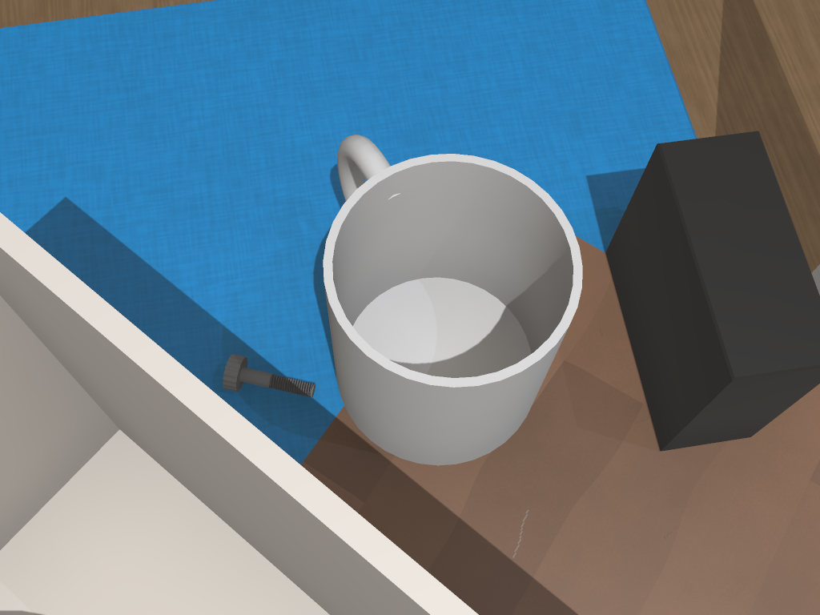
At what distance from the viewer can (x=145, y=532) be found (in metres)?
0.356

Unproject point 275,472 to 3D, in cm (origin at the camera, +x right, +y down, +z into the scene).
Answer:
(-2.1, 2.6, 14.8)

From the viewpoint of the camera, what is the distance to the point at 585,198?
16.69 inches

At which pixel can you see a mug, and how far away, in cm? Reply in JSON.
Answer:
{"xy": [444, 299], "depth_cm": 39.7}

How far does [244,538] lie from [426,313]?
116 millimetres

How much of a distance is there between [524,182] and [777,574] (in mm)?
181

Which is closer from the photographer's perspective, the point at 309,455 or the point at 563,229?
the point at 563,229

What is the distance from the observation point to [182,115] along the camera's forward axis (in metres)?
0.436

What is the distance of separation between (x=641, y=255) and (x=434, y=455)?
4.38 inches

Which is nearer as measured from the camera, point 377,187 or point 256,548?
point 377,187

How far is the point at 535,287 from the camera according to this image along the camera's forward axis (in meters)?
0.357

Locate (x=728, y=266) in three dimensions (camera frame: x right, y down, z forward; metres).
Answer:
(0.106, -0.014, 0.315)

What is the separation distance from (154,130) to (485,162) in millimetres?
185

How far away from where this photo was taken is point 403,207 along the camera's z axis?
34.0cm

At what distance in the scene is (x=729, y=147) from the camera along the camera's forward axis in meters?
0.334

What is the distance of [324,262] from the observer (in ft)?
0.991

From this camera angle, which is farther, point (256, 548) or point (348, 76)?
point (348, 76)

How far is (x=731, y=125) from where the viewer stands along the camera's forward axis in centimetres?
154.6
